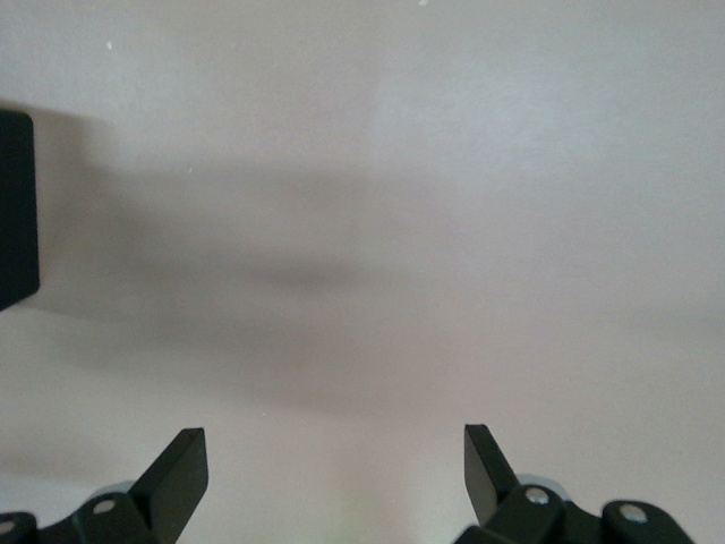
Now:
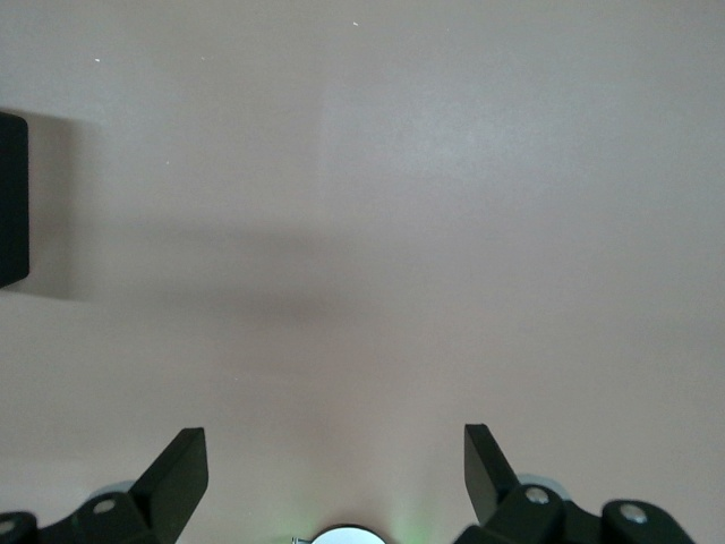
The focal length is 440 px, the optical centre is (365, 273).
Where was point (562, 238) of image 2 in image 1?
[663, 279]
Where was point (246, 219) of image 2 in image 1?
[279, 238]
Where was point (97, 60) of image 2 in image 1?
[110, 46]
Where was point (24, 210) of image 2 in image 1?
[31, 218]
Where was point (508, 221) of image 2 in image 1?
[596, 256]
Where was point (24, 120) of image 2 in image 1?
[28, 116]
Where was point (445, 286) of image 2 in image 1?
[511, 327]
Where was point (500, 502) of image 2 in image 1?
on the gripper
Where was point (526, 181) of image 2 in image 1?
[624, 209]
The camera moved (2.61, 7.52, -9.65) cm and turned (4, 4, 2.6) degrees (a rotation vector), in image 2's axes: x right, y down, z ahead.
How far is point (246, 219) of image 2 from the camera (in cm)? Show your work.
Match in image 1: (279, 238)
Lens distortion: small
Corrected for the turn = (279, 238) rotated by (-4, -4, -2.6) degrees = (246, 273)
Parallax in y = 273 - 219 = 54 px
Pixels from centre = 273 - 273 = 0 px
Depth = (focal length * move down - pixels from centre * move ahead) / parallax = (440 * 7.52 - 0 * (-9.65)) / 54 = (3308.8 - 0) / 54 = 3308.8 / 54 = 61.3 cm
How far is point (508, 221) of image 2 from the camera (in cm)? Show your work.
Match in image 1: (596, 256)
Lens distortion: small
Corrected for the turn = (596, 256) rotated by (-4, -4, -2.6) degrees = (558, 277)
Parallax in y = 277 - 221 = 56 px
Pixels from centre = 277 - 273 = 4 px
Depth = (focal length * move down - pixels from centre * move ahead) / parallax = (440 * 7.52 - 4 * (-9.65)) / 56 = (3308.8 - (-38.6)) / 56 = 3347.4 / 56 = 59.8 cm
